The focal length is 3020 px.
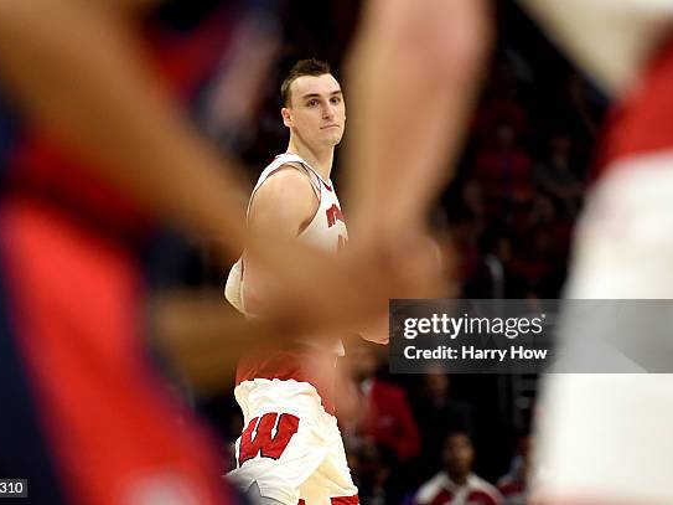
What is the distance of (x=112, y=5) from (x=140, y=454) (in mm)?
511

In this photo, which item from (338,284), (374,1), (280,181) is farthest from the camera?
(280,181)

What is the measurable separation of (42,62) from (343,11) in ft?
29.1

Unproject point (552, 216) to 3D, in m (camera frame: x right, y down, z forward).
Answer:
(1.12, -0.19, 15.72)

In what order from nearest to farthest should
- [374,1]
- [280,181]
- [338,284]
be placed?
[338,284] < [374,1] < [280,181]

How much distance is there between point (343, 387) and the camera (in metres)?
5.25

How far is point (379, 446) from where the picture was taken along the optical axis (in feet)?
41.2

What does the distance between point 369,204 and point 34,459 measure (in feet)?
1.74

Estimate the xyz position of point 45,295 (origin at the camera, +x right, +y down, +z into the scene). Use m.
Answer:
(-0.30, 0.04, 3.09)

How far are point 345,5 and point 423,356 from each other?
3.27 metres

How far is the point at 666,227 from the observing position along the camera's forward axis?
3324mm

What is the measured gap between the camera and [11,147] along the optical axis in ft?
10.1

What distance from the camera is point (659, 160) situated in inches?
133

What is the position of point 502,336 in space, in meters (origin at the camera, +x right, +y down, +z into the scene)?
(0.44, 0.22, 7.94)

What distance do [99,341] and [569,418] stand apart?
1.94ft

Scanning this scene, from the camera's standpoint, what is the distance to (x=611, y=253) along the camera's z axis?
3406 mm

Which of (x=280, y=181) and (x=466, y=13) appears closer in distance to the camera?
(x=466, y=13)

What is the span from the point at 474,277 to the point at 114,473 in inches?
398

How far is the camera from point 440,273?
8.97 ft

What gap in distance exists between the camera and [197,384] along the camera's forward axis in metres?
3.37

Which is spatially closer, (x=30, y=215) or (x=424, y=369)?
(x=30, y=215)

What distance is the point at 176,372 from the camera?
3.16m
